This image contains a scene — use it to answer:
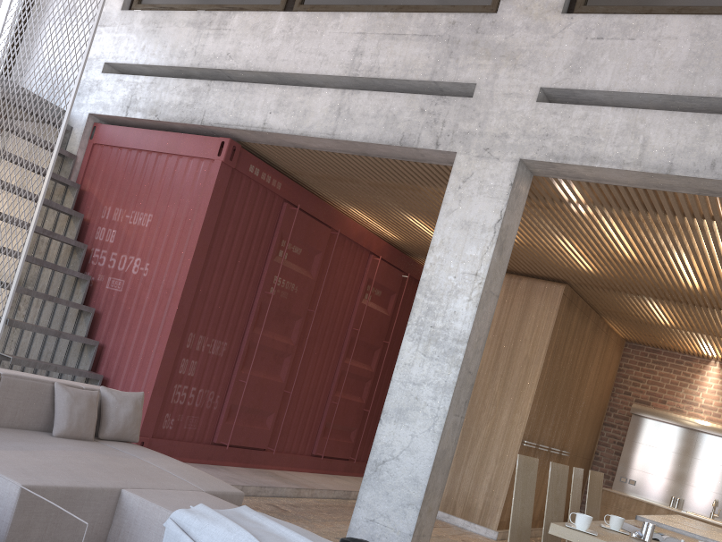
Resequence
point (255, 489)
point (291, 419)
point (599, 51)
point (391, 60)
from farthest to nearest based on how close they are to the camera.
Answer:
point (291, 419)
point (255, 489)
point (391, 60)
point (599, 51)

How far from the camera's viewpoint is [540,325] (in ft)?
31.2

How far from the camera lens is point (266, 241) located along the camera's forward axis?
8265mm

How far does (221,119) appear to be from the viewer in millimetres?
7516

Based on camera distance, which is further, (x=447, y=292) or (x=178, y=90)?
(x=178, y=90)

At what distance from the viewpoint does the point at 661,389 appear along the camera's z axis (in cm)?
1234

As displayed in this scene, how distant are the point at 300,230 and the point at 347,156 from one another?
1.66 m

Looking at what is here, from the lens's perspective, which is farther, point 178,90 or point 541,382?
point 541,382

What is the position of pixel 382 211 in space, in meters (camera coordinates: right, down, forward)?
(0.25, -0.66, 8.93)

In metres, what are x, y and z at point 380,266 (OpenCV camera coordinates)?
(0.25, -0.04, 10.14)

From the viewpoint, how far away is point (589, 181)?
5.89m

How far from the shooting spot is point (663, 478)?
11548mm

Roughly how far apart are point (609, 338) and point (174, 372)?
7.06m

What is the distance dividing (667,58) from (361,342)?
5.55 m

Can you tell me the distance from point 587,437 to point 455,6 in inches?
296

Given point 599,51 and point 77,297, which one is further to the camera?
point 77,297

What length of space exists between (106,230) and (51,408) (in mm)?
3339

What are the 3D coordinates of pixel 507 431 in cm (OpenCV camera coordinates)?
(179, 195, 933)

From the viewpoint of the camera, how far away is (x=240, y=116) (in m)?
7.40

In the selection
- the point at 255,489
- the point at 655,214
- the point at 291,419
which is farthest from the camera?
the point at 291,419

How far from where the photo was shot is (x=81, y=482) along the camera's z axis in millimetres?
3988

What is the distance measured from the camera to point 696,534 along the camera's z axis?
611 centimetres

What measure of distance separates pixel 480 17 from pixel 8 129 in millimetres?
4673
